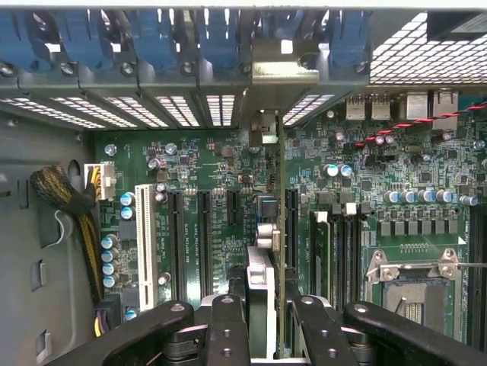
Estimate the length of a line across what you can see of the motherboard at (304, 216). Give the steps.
Physical span ≈ 27.5 cm
Edges: (100, 203), (469, 227)
Span in pixels = √((469 - 100)² + (227 - 203)²) = 370 px
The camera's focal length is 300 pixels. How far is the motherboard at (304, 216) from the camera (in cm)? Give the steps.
Distance from the camera = focal length × physical span / span in pixels = 300 × 27.5 / 370 = 22.3 cm
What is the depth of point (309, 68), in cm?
10.6
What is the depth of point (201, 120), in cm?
17.7
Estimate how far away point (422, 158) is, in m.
0.214
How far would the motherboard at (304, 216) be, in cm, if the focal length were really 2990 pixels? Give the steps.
Distance from the camera = focal length × physical span / span in pixels = 2990 × 27.5 / 370 = 222.2 cm
